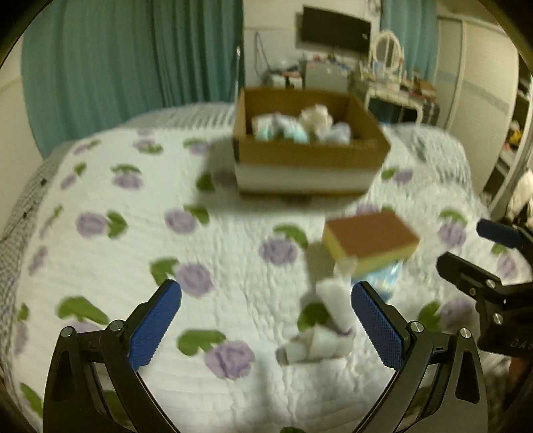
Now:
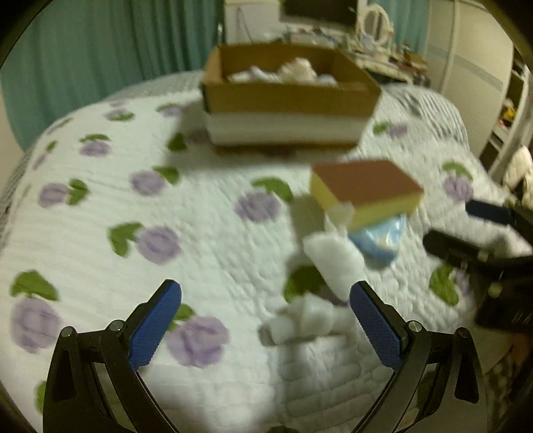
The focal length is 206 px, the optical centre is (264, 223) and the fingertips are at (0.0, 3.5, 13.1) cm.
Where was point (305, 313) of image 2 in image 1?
[314, 339]
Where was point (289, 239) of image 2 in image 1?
[304, 280]
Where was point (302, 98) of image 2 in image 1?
[319, 156]
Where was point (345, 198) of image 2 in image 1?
[352, 251]
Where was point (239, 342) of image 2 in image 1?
[261, 362]
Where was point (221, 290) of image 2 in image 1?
[247, 320]
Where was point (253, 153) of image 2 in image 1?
[274, 198]
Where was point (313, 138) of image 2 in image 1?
[328, 187]
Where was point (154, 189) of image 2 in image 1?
[186, 228]
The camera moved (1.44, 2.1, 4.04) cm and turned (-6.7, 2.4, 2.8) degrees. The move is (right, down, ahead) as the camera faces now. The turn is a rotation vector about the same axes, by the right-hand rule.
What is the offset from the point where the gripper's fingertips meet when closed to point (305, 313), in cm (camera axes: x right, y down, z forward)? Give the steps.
Same point in image 1: (314, 339)
Lens distortion: too large to triangulate
Depth by eye ≈ 13.0 cm
Right of the camera ≈ 2.8 cm
Down from the camera ≈ 6.2 cm
From the fingertips = (right, down, depth) - fingertips = (2.8, 6.2, 13.0) - (0.0, 3.5, 13.1) = (2.8, 2.7, -0.1) cm
Between the fingers? no
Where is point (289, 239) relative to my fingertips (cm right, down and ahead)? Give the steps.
Same point in image 1: (304, 280)
Lens distortion: too large to triangulate
Depth by eye ≈ 18.9 cm
Right of the camera = (x - centre x) · depth / focal length = (289 - 264) · 18.9 / 206 = 2.3 cm
Down from the camera = (y - centre y) · depth / focal length = (239 - 223) · 18.9 / 206 = 1.5 cm
From the fingertips = (right, down, depth) - fingertips = (2.3, 1.5, 18.9) - (0.0, 3.5, 13.1) = (2.3, -2.0, 5.8) cm
Between the fingers? no
